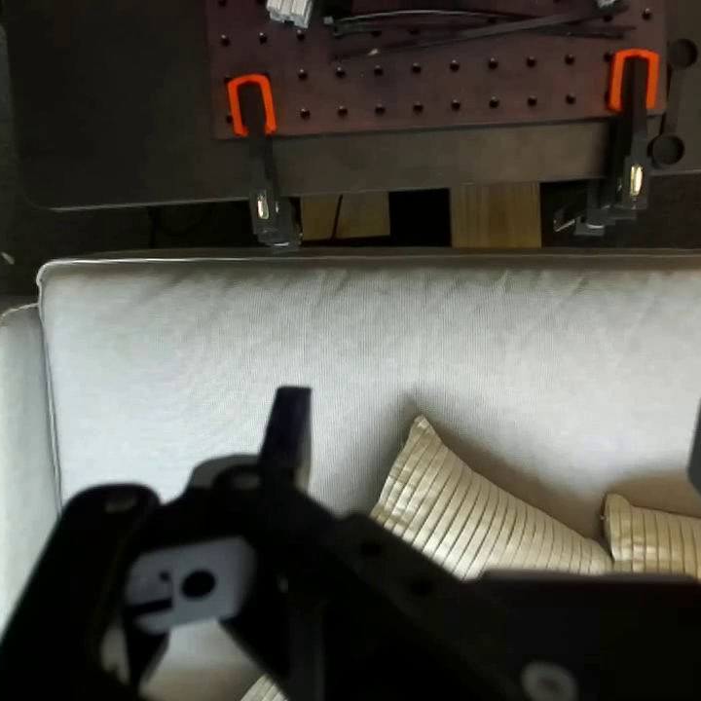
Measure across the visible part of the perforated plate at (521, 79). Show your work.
Actual span ≈ 43.3 cm
Edges: (211, 69), (609, 69)
Span in the image = 609 - 211 = 398 px
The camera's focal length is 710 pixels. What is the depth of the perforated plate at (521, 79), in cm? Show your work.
Depth = focal length * actual span / span in the image = 710 * 43.3 / 398 = 77.2 cm
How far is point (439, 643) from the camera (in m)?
0.07
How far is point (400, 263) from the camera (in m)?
0.86
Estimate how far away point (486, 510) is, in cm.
77.5
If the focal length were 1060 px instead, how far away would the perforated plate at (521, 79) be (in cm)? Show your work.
Depth = focal length * actual span / span in the image = 1060 * 43.3 / 398 = 115.3 cm
